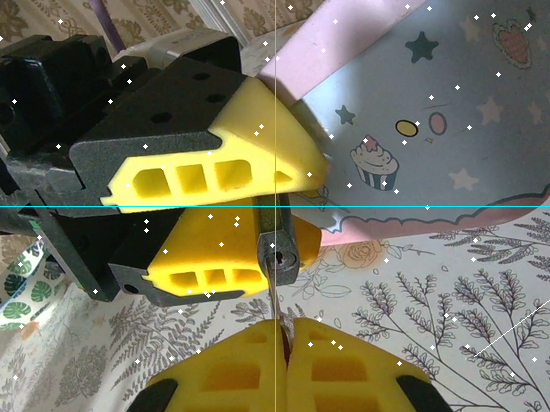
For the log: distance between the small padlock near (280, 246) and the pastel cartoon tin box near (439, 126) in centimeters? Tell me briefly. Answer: ~5.5 centimeters
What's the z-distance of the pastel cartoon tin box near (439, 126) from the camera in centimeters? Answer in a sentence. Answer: That's 9.0 centimeters.
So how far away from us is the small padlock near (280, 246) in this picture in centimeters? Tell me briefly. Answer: Roughly 10.4 centimeters from the viewpoint.
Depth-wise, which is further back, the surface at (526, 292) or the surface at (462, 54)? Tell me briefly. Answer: Looks like the surface at (526, 292).
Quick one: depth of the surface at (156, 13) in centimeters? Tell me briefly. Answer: 70.9 centimeters, roughly.
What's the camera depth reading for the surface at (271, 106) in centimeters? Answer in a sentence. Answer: It's about 10.8 centimeters away.
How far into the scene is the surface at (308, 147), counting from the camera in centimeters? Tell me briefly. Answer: Roughly 11.0 centimeters from the viewpoint.
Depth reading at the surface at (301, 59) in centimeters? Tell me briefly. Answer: 10.0 centimeters or so.
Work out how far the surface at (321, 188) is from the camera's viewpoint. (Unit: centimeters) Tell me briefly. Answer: Looks like 12.5 centimeters.
